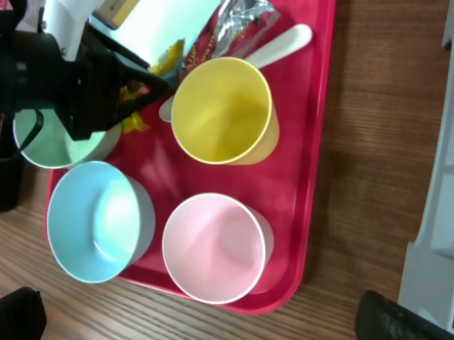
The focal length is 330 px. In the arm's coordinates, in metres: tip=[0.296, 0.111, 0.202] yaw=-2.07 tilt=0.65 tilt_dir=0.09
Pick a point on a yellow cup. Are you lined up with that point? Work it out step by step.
Yellow cup: at (225, 127)
Spot straight below the gripper: (292, 246)
Gap right in the picture ≈ -0.054 m
Gap up in the picture ≈ 0.106 m
Picture right, in the arm's axes = (cos(yaw), sin(yaw)) = (cos(-2.07), sin(-2.07)) = (-0.479, -0.878)
Picture up, in the arm's axes = (-sin(yaw), cos(yaw)) = (0.878, -0.479)
Move = gap right × picture right + gap up × picture up = -0.054 × (-0.479, -0.878) + 0.106 × (0.878, -0.479) = (0.119, -0.003) m
Target = tip + move = (0.296, 0.111) + (0.119, -0.003) = (0.415, 0.108) m
Length of the move = √(0.119² + (-0.003)²) = 0.119 m
Lined up (within 0.02 m)? 0.119 ≥ 0.02, so no
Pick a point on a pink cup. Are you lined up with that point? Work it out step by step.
Pink cup: at (216, 246)
Spot straight below the gripper: (292, 246)
Gap right in the picture ≈ -0.066 m
Gap up in the picture ≈ -0.002 m
Picture right, in the arm's axes = (cos(yaw), sin(yaw)) = (cos(-2.07), sin(-2.07)) = (-0.479, -0.878)
Picture up, in the arm's axes = (-sin(yaw), cos(yaw)) = (0.878, -0.479)
Move = gap right × picture right + gap up × picture up = -0.066 × (-0.479, -0.878) + (-0.002) × (0.878, -0.479) = (0.030, 0.059) m
Target = tip + move = (0.296, 0.111) + (0.030, 0.059) = (0.326, 0.170) m
Length of the move = √(0.030² + 0.059²) = 0.066 m
Lined up (within 0.02 m)? 0.066 ≥ 0.02, so no
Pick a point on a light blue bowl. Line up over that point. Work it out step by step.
Light blue bowl: at (100, 213)
Spot straight below the gripper: (292, 246)
Gap right in the picture ≈ -0.211 m
Gap up in the picture ≈ 0.028 m
Picture right, in the arm's axes = (cos(yaw), sin(yaw)) = (cos(-2.07), sin(-2.07)) = (-0.479, -0.878)
Picture up, in the arm's axes = (-sin(yaw), cos(yaw)) = (0.878, -0.479)
Move = gap right × picture right + gap up × picture up = -0.211 × (-0.479, -0.878) + 0.028 × (0.878, -0.479) = (0.126, 0.172) m
Target = tip + move = (0.296, 0.111) + (0.126, 0.172) = (0.422, 0.283) m
Length of the move = √(0.126² + 0.172²) = 0.213 m
Lined up already (within 0.02 m)? 0.213 ≥ 0.02, so no
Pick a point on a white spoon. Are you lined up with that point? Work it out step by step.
White spoon: at (294, 39)
Spot straight below the gripper: (292, 246)
Gap right in the picture ≈ 0.008 m
Gap up in the picture ≈ 0.180 m
Picture right, in the arm's axes = (cos(yaw), sin(yaw)) = (cos(-2.07), sin(-2.07)) = (-0.479, -0.878)
Picture up, in the arm's axes = (-sin(yaw), cos(yaw)) = (0.878, -0.479)
Move = gap right × picture right + gap up × picture up = 0.008 × (-0.479, -0.878) + 0.180 × (0.878, -0.479) = (0.154, -0.093) m
Target = tip + move = (0.296, 0.111) + (0.154, -0.093) = (0.450, 0.018) m
Length of the move = √(0.154² + (-0.093)²) = 0.180 m
Lined up (within 0.02 m)? 0.180 ≥ 0.02, so no
